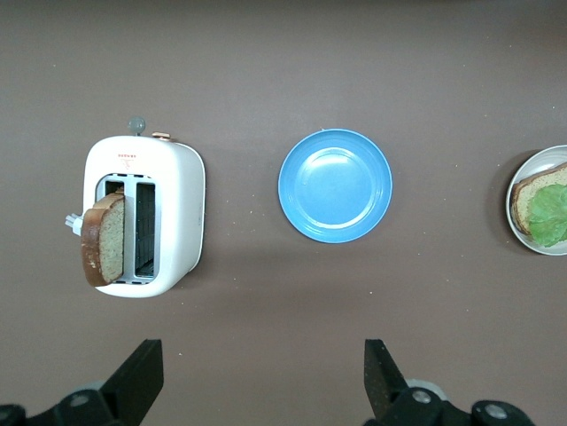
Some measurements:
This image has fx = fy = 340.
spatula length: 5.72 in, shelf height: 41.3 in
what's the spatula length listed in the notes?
The spatula length is listed as 5.72 in.
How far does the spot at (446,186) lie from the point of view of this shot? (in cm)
62.6
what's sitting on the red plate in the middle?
The plate in the middle is blue, not red, and it's empty.
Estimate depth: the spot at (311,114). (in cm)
60.5
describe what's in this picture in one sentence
A top-down view of a brownish-gray surface with a white toaster holding a slice of bread, an empty plate, a plate with bread and a green leaf on it at the right edge, and two black gripper parts at the bottom.
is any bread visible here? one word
Yes
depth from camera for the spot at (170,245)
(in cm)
46.6
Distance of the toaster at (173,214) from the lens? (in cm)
46.3
